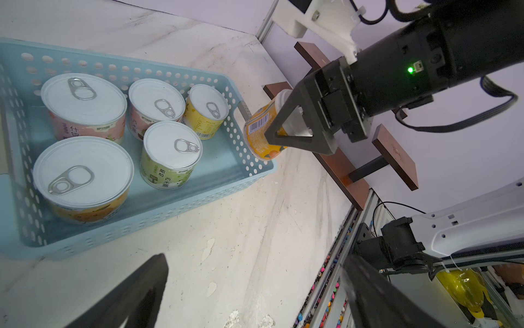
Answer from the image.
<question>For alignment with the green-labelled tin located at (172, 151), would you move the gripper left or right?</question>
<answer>left</answer>
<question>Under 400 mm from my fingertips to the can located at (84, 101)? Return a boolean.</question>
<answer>true</answer>
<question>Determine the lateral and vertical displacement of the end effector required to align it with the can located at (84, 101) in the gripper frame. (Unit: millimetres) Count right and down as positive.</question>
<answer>(-202, -50)</answer>
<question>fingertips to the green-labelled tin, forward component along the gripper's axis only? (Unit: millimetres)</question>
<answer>165</answer>
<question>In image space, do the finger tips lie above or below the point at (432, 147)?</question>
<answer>below</answer>
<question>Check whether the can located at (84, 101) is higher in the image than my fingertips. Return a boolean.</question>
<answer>true</answer>
